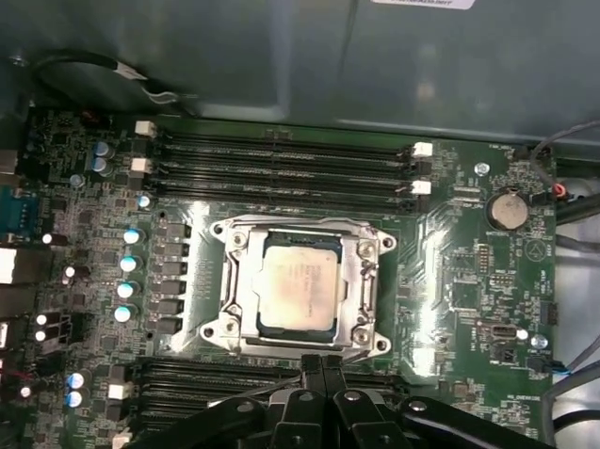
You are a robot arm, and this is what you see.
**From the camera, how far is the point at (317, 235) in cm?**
approximately 20.4 cm

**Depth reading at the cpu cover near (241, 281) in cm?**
approximately 19.9 cm

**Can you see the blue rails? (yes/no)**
no

